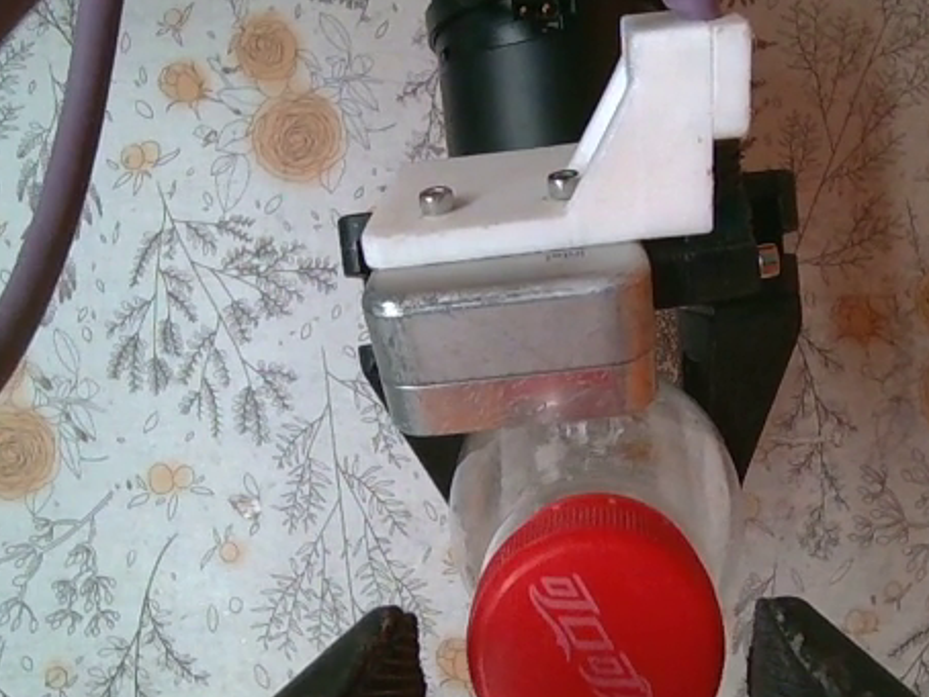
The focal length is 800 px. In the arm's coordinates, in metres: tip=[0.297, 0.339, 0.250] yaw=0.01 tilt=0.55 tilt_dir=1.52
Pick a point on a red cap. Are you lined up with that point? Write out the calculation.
Red cap: pixel (596, 638)
Where the gripper would land: (586, 637)
Offset right in the picture ≈ 0.000 m
Offset up in the picture ≈ 0.001 m
Picture right, in the arm's axes = (cos(yaw), sin(yaw)) = (cos(0.01), sin(0.01)) = (1.000, 0.010)
Picture up, in the arm's axes = (-sin(yaw), cos(yaw)) = (-0.010, 1.000)
Move = offset right × picture right + offset up × picture up = 0.000 × (1.000, 0.010) + 0.001 × (-0.010, 1.000) = (0.000, 0.001) m
Goal = tip + move = (0.297, 0.339) + (0.000, 0.001) = (0.297, 0.340) m
Length of the move = √(0.000² + 0.001²) = 0.001 m
Lined up (within 0.02 m)? 0.001 < 0.02, so yes
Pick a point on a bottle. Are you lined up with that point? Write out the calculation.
Bottle: pixel (596, 528)
Where the gripper would land: (586, 637)
Offset right in the picture ≈ 0.001 m
Offset up in the picture ≈ 0.013 m
Picture right, in the arm's axes = (cos(yaw), sin(yaw)) = (cos(0.01), sin(0.01)) = (1.000, 0.010)
Picture up, in the arm's axes = (-sin(yaw), cos(yaw)) = (-0.010, 1.000)
Move = offset right × picture right + offset up × picture up = 0.001 × (1.000, 0.010) + 0.013 × (-0.010, 1.000) = (0.001, 0.013) m
Goal = tip + move = (0.297, 0.339) + (0.001, 0.013) = (0.298, 0.352) m
Length of the move = √(0.001² + 0.013²) = 0.013 m
Lined up (within 0.02 m)? 0.013 < 0.02, so yes
